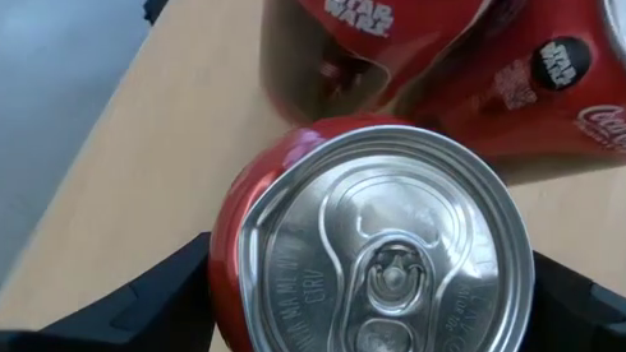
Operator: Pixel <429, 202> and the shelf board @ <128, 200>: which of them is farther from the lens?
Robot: shelf board @ <128, 200>
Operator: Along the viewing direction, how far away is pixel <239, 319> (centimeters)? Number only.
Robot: 7.5
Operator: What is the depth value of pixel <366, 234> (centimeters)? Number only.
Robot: 7.8
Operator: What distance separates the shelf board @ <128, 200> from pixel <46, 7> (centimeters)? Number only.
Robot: 129.3
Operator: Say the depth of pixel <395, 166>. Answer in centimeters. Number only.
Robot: 8.0
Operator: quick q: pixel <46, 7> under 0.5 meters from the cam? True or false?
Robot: false
